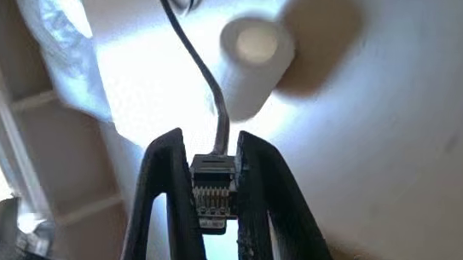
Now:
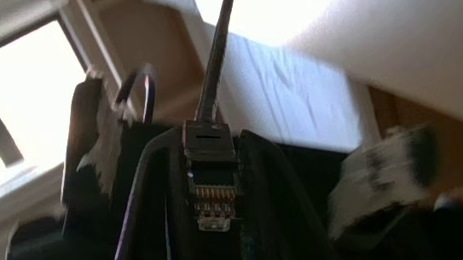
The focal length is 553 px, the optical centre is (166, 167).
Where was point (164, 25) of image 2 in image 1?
[81, 132]
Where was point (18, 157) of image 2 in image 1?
out of view
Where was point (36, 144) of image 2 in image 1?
out of view
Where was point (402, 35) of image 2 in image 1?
[307, 171]
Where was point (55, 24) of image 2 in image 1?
out of view
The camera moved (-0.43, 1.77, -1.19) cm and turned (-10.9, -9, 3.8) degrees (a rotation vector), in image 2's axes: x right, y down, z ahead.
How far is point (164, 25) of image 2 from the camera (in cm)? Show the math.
In image 1: (81, 132)
Lens distortion: small
Without the rotation = (81, 132) rotated by (10.9, 9, -3.8) degrees = (162, 28)
Parallax in y = 28 − 25 = 3 px, too small to triangulate
Estimated depth ≈ 277.0 cm
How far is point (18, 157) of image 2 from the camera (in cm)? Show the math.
In image 1: out of view, so can't triangulate
Estimated depth ≈ 317.3 cm
